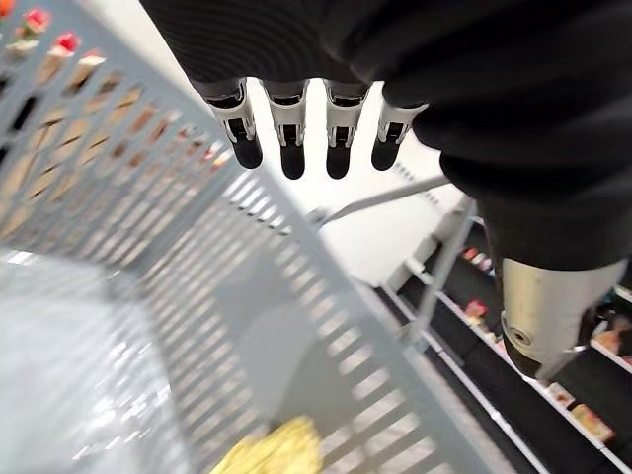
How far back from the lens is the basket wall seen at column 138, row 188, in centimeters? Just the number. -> 28.3
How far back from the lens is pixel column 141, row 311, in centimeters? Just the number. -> 31.3
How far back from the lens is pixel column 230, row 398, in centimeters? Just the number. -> 24.2
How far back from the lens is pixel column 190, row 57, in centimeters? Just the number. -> 7.6
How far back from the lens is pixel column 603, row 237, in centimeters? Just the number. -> 8.5
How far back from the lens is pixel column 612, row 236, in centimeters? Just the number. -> 8.4
